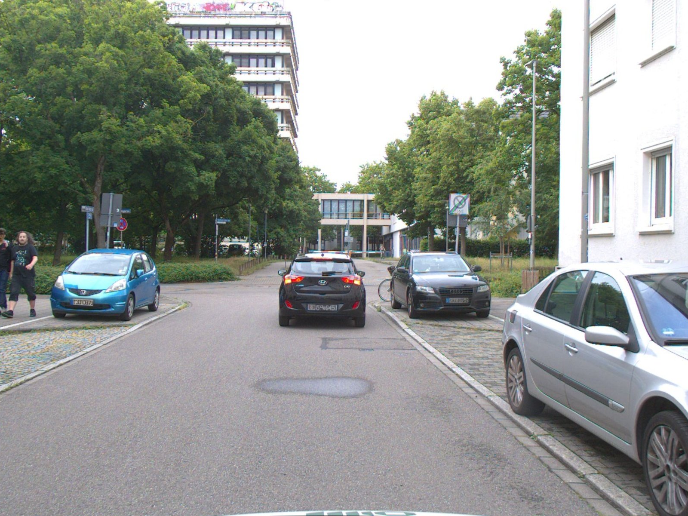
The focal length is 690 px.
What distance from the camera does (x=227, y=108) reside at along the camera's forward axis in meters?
38.8

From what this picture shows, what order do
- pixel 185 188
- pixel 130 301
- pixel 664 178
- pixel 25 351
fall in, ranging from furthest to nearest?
pixel 185 188, pixel 130 301, pixel 664 178, pixel 25 351

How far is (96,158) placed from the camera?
112ft

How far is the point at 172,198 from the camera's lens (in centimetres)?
3964

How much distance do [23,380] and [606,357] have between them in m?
6.98

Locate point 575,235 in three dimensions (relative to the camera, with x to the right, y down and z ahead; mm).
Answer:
(5619, -513, 17037)

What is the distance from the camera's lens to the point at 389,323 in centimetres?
1494

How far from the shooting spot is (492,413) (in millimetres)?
6715

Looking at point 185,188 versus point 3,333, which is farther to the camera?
point 185,188

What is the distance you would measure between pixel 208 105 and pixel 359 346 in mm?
31686

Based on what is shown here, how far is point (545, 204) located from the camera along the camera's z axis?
52306 millimetres

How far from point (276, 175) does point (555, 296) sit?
34310 millimetres

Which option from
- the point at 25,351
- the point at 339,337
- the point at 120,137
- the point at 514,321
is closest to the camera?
the point at 514,321

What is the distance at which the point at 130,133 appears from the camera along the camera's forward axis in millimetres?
33994

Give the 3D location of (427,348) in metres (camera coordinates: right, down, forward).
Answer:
(1.34, 1.39, 11.25)

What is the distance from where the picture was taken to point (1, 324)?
13678 millimetres

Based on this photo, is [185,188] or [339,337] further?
[185,188]

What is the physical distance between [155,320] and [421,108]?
47.5 meters

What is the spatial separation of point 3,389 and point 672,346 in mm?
7074

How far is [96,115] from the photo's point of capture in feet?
105

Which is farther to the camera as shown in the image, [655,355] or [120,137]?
[120,137]

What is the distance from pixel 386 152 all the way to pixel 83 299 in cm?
4568

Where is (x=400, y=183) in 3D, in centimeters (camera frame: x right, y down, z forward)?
(495, -625, 6123)
